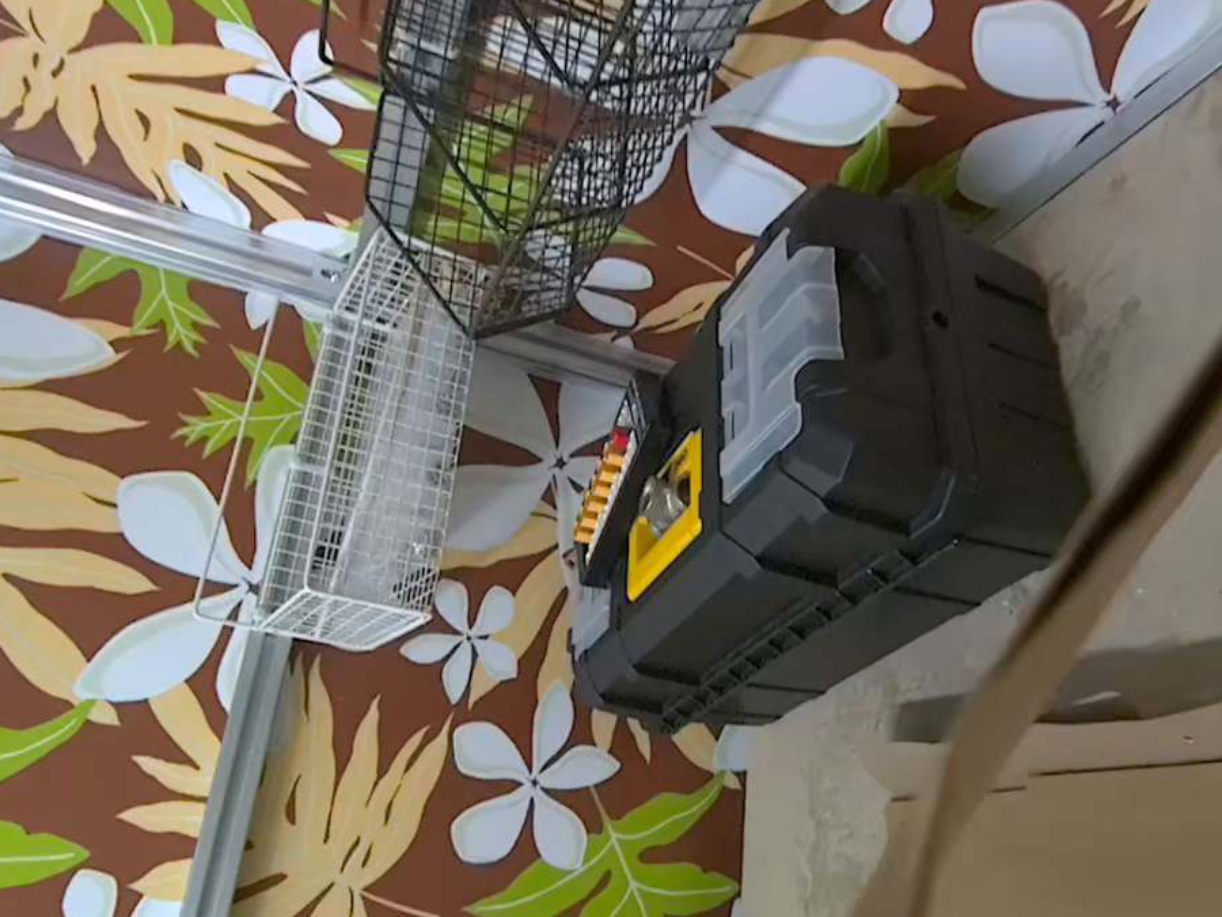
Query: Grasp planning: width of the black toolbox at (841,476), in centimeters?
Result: 23.7cm
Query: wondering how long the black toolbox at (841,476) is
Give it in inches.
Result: 16.2in
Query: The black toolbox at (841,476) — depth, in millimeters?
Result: 439mm
